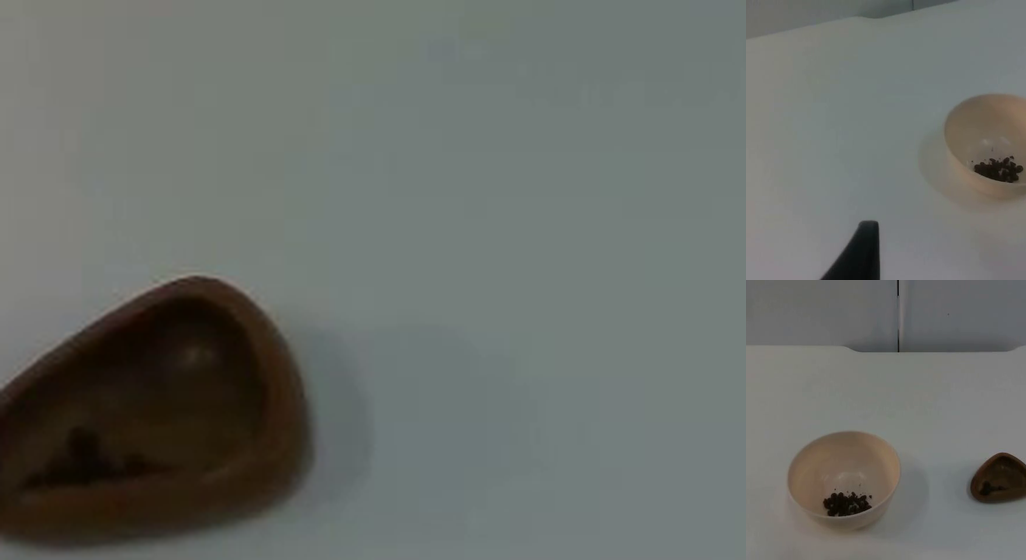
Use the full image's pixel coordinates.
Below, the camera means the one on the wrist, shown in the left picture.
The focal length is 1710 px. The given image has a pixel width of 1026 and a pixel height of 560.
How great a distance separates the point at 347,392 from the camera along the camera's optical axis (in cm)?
49.0

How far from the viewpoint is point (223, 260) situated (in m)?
0.530

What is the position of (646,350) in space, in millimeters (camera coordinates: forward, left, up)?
(483, -78, -20)

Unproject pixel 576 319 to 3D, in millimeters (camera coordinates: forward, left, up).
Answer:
(495, -59, -11)

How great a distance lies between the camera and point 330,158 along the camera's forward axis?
1.812ft

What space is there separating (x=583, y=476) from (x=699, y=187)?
11.3 centimetres

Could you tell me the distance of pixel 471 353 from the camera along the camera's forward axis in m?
0.492

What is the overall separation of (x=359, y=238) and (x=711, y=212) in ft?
0.354

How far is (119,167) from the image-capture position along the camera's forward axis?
1.846 feet

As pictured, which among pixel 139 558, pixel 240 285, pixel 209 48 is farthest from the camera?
pixel 209 48

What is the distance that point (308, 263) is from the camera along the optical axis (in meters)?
0.524

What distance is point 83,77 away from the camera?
0.594 meters

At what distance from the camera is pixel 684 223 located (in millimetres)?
513

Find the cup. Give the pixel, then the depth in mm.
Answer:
(133, 412), 486 mm

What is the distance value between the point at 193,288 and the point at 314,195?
0.070 meters

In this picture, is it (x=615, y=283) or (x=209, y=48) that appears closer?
(x=615, y=283)

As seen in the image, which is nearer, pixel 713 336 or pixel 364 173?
pixel 713 336

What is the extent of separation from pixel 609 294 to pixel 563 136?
0.068m
